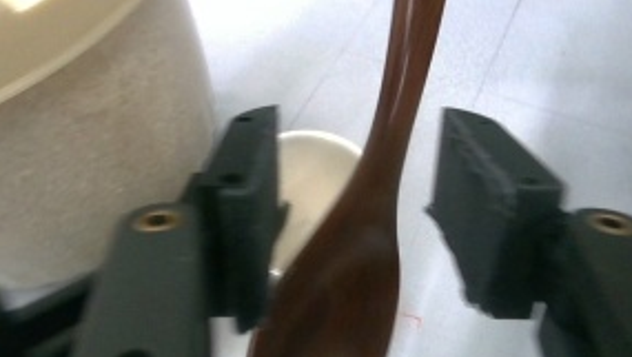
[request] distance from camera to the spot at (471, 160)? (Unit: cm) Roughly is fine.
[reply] 10 centimetres.
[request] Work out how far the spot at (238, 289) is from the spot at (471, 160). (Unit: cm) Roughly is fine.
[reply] 5 centimetres.
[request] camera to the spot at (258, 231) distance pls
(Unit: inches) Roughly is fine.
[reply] 3 inches.
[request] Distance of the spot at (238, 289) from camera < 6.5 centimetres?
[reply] No.
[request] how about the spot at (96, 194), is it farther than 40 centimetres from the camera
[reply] No.
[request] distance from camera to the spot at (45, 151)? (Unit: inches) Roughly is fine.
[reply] 6 inches.
